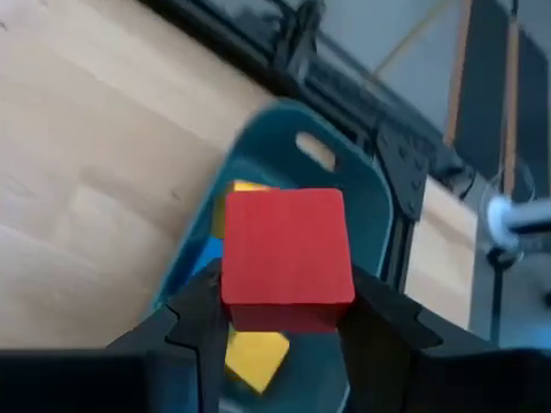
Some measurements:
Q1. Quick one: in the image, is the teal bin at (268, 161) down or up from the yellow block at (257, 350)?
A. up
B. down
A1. A.

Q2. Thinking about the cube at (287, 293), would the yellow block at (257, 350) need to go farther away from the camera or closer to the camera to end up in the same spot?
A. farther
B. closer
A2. B.

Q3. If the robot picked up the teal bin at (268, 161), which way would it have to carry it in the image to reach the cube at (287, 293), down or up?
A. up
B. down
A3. B.

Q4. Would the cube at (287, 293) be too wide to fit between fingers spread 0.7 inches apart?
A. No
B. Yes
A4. B.

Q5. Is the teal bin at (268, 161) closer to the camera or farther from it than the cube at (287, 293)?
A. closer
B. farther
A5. B.

